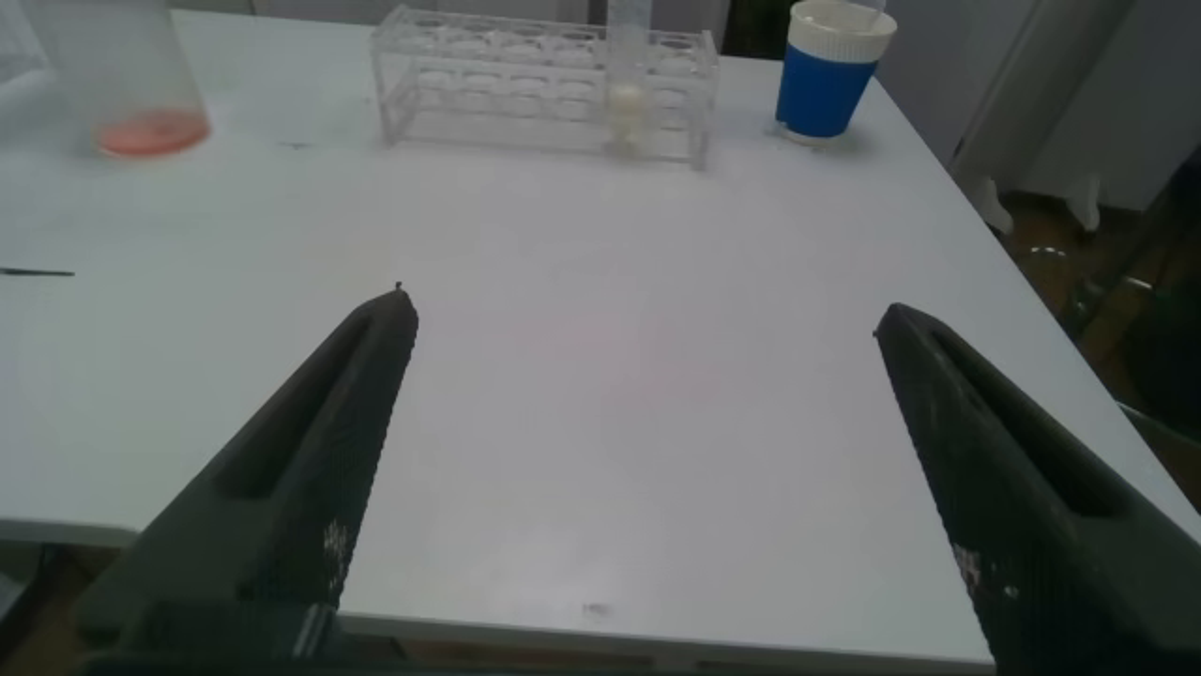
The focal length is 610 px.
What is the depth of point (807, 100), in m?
0.47
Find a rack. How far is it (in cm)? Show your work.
Location: (526, 68)
Endpoints: (374, 71), (714, 100)
Span in the image = sqrt((714 - 374)^2 + (100 - 71)^2) = 341 px
True span: about 24.2 cm
Distance = focal length * true span / span in the image = 610 * 24.2 / 341 = 43.3 cm
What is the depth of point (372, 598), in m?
0.22
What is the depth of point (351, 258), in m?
0.35
